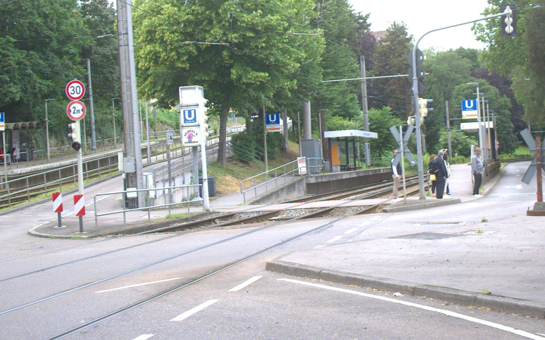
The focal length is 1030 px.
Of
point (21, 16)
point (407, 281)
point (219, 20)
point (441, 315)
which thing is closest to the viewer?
point (441, 315)

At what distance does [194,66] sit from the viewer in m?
46.7

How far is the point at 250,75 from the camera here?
155 ft

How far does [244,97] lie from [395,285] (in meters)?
37.5

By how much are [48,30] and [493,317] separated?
64.3m

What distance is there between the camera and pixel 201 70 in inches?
1945

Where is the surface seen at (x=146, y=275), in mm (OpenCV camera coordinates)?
(-1820, 1518, 14894)

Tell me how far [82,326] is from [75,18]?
6641 cm

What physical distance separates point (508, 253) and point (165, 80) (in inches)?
1362

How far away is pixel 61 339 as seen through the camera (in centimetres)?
940

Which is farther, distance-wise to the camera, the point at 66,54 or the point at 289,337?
the point at 66,54

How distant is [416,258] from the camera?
14.6m

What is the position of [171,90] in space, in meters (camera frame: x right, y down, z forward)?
(-4.71, -3.68, 47.98)

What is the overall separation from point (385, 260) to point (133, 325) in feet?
17.1

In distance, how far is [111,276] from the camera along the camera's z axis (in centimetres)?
1501

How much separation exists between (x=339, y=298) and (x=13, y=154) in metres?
49.3

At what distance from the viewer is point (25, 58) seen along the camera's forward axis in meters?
67.8

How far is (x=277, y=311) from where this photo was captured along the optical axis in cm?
1054

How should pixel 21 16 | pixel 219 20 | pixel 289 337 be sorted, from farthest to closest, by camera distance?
pixel 21 16 > pixel 219 20 > pixel 289 337

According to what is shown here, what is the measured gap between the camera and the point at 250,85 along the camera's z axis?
47.8 meters

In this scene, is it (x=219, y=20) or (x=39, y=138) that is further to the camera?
(x=39, y=138)

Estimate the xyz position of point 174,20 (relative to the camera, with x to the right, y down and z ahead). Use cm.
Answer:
(-436, -663, 4583)

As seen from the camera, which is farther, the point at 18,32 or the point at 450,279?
the point at 18,32
